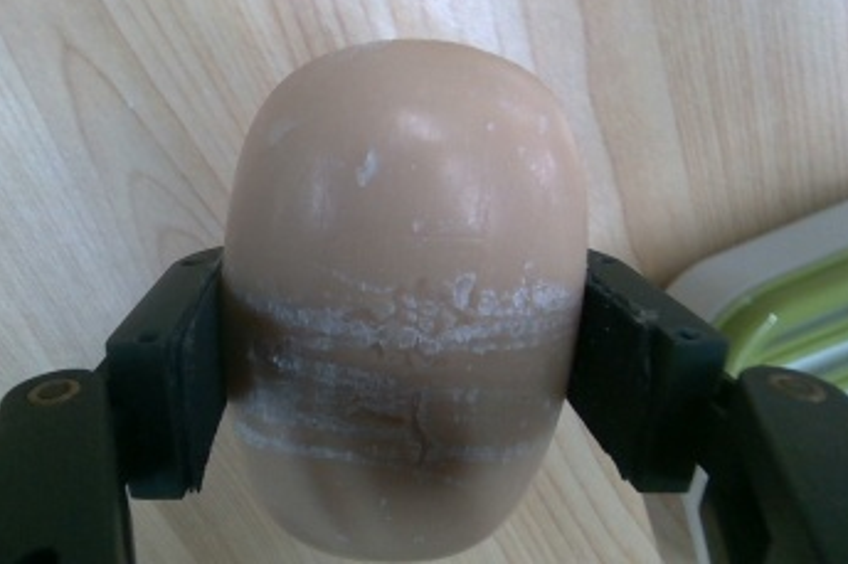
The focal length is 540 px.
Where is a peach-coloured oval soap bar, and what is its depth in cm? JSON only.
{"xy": [407, 237], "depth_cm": 7.1}
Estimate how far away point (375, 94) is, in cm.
7.0
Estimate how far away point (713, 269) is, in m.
0.13
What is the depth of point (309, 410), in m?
0.08
